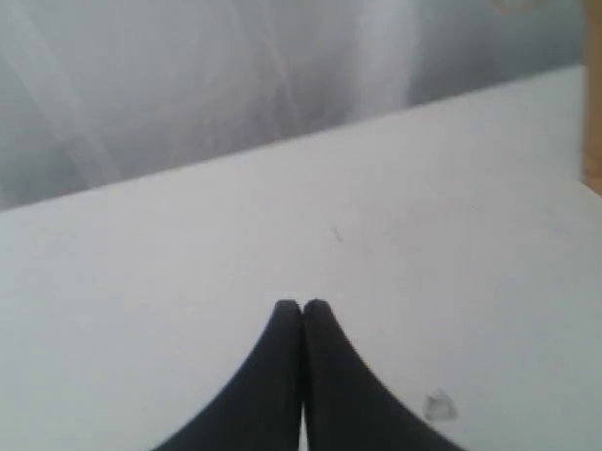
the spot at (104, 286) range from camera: 42.7 cm
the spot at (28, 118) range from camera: 55.5 cm
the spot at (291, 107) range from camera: 57.2 cm
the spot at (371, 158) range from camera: 50.5 cm
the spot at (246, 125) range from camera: 58.2 cm
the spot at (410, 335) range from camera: 30.5 cm
